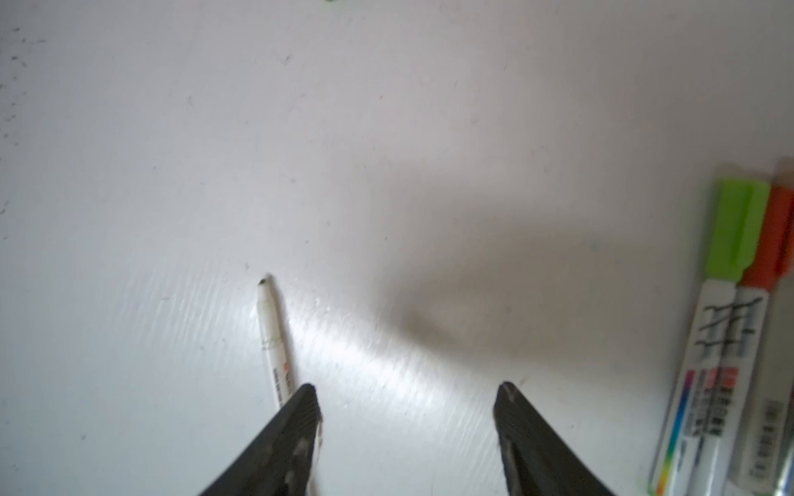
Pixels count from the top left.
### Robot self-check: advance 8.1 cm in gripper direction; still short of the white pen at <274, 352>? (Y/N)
N

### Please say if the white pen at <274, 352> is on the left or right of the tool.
Left

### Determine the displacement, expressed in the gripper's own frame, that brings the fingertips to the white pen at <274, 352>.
Left 6.6 cm, then down 2.2 cm, then forward 4.1 cm

